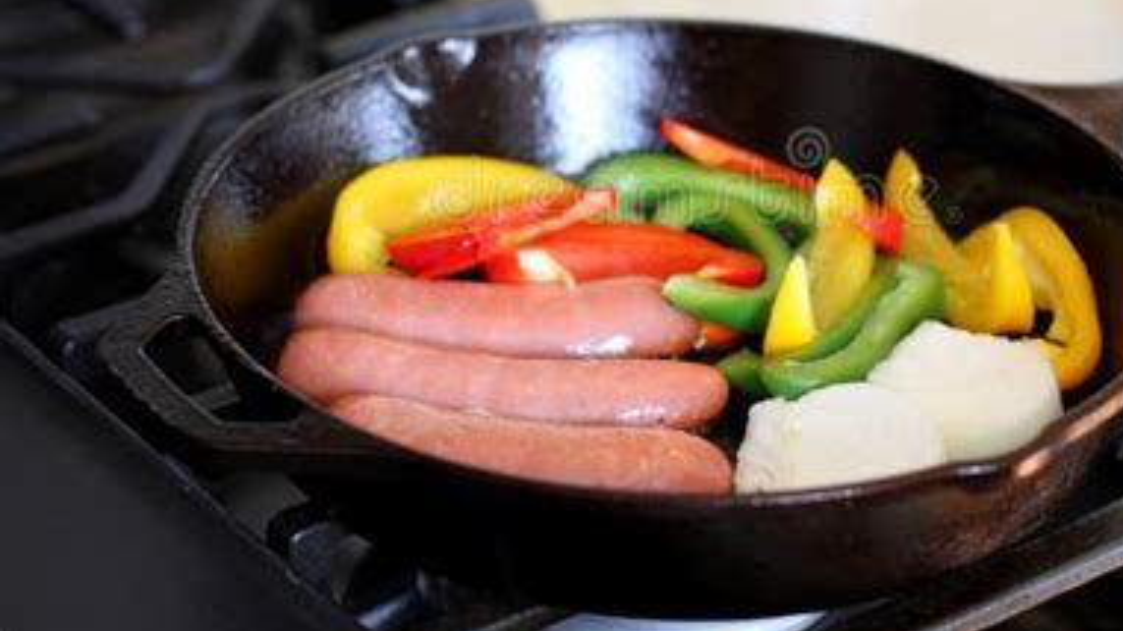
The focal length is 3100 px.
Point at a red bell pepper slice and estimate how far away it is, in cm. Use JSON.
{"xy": [623, 255], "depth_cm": 99.9}
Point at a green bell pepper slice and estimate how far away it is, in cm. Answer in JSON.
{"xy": [697, 181], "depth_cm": 103.9}
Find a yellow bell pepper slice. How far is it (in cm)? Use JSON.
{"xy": [422, 201], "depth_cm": 101.2}
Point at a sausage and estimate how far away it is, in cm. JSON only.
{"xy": [502, 381], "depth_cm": 89.6}
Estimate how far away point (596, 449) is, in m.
0.859
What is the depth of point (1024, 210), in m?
1.006
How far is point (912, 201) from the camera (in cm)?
102.4
